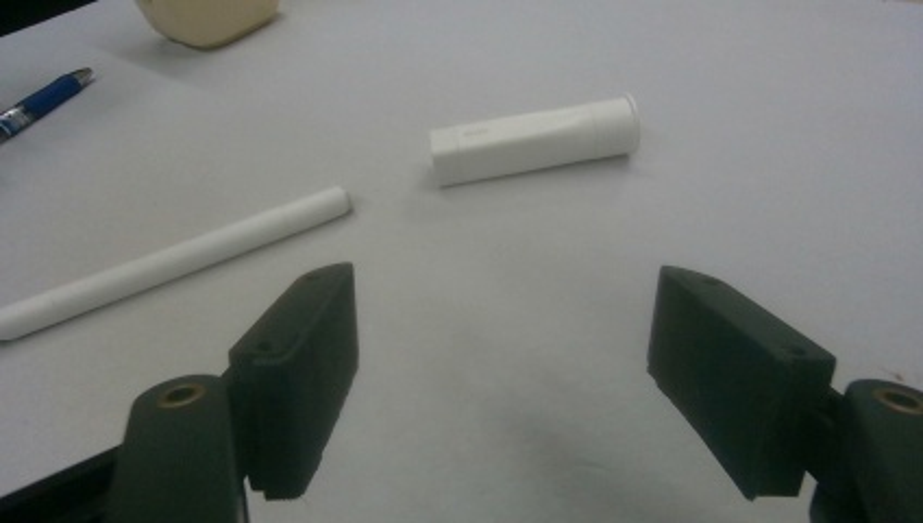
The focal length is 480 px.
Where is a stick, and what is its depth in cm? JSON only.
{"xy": [175, 262], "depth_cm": 19.4}
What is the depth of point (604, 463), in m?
0.13
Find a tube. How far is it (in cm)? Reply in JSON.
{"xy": [534, 140], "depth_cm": 20.2}
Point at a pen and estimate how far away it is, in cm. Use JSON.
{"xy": [42, 101], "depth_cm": 30.3}
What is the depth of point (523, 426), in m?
0.14
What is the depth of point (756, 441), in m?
0.07
